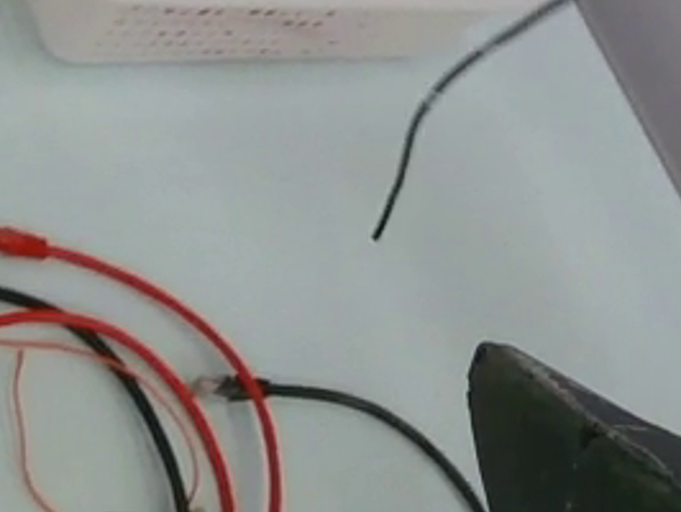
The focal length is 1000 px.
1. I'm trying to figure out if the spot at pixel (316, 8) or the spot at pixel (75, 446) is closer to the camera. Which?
spot at pixel (75, 446)
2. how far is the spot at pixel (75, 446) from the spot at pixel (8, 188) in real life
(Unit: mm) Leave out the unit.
138
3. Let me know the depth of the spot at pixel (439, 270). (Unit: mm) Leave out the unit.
622
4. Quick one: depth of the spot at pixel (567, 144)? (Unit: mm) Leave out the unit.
750
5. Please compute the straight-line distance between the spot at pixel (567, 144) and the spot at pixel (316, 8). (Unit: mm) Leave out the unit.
288
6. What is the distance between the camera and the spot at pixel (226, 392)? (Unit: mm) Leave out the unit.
493
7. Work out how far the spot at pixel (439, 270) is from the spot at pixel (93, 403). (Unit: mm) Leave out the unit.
245
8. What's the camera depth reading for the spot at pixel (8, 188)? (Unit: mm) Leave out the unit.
490
